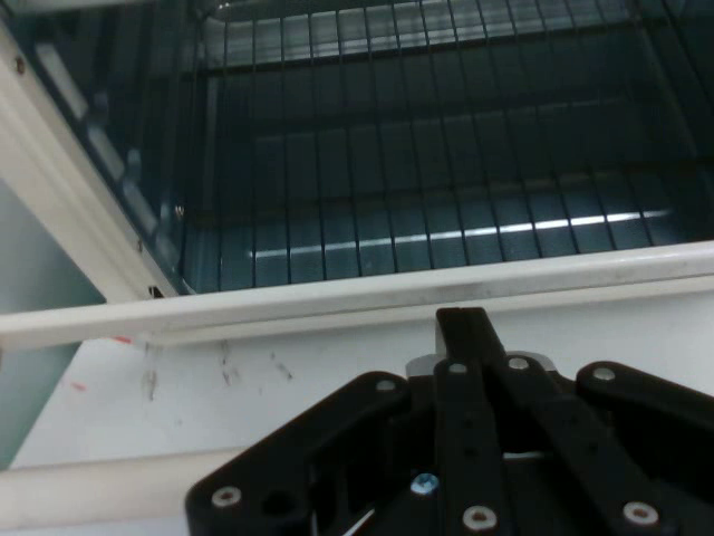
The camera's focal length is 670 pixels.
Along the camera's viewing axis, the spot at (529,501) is 11.0 centimeters out.
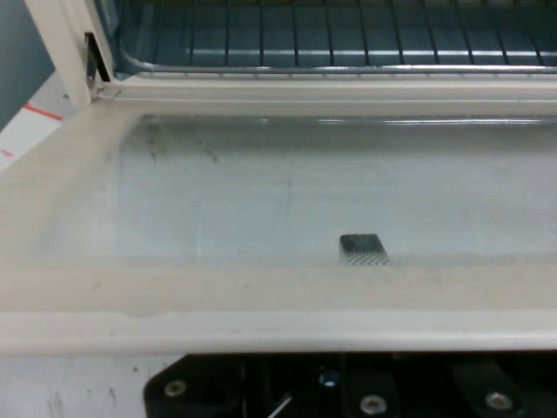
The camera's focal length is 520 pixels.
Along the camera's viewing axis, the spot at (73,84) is 33.0 centimeters out.
